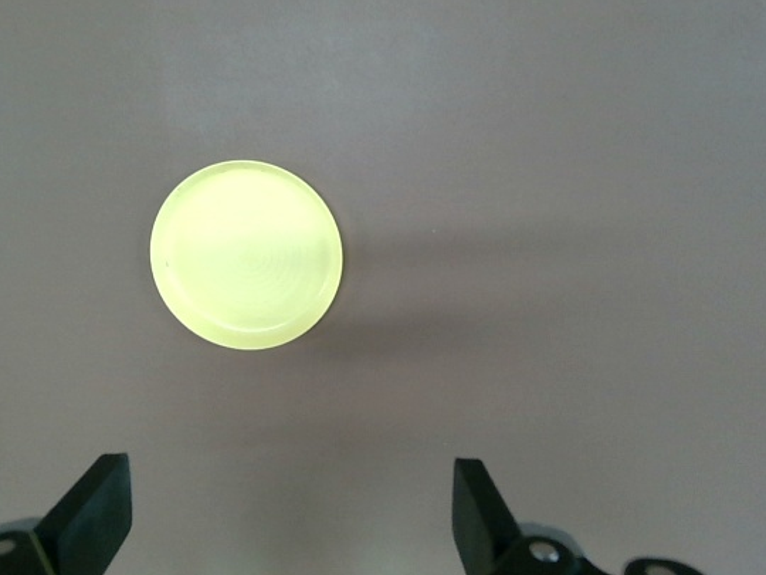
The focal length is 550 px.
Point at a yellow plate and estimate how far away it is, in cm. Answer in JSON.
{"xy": [248, 274], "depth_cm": 54.3}
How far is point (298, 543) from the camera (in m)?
0.609
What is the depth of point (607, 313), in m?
0.542
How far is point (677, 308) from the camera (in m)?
0.539
